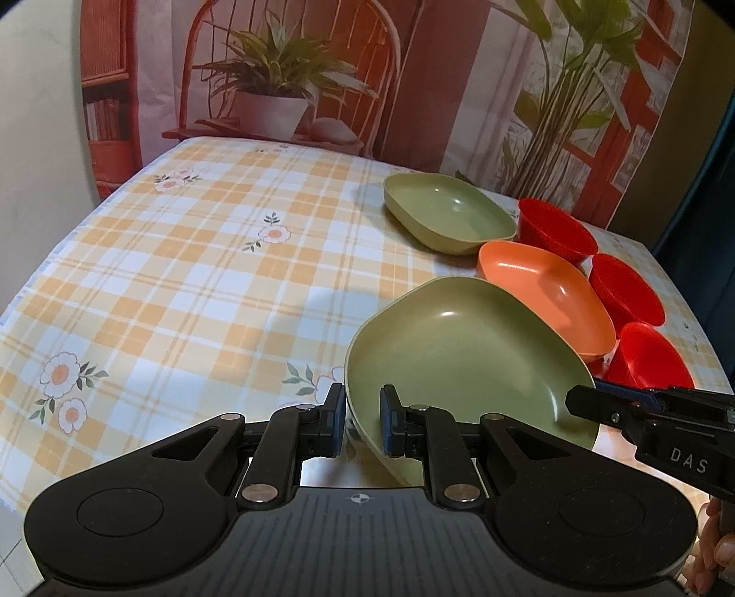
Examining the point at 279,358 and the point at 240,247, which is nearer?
the point at 279,358

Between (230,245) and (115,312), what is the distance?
0.404 feet

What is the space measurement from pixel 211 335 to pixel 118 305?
9.1 cm

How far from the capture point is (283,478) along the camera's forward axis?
0.211 feet

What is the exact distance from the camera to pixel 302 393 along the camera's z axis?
21.5 cm

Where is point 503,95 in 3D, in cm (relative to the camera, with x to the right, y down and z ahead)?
(24.5, -36.8, 46.7)

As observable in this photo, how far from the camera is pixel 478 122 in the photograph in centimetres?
51.4

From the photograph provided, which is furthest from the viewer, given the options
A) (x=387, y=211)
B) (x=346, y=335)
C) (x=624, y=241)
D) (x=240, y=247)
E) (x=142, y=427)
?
(x=624, y=241)

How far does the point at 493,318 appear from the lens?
0.218 meters

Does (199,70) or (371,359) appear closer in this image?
(371,359)

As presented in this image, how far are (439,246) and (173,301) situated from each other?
0.816ft

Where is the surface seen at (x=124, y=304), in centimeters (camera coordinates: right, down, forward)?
(-19.1, -0.5, 23.2)

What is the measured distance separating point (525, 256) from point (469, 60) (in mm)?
366

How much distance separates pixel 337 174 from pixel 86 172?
0.851 m

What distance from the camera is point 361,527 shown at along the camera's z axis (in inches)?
1.98

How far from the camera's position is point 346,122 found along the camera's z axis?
1.814 ft

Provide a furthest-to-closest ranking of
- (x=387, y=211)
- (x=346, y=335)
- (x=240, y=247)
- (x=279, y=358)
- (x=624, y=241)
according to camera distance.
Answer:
(x=624, y=241)
(x=387, y=211)
(x=240, y=247)
(x=346, y=335)
(x=279, y=358)

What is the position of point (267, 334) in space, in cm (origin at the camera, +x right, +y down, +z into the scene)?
(-6.7, 1.7, 24.2)

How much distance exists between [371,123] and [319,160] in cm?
16.3

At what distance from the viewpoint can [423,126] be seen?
21.32 inches

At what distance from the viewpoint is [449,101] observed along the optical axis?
0.499 meters

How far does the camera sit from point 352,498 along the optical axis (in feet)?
0.190

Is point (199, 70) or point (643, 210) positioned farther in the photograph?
point (643, 210)
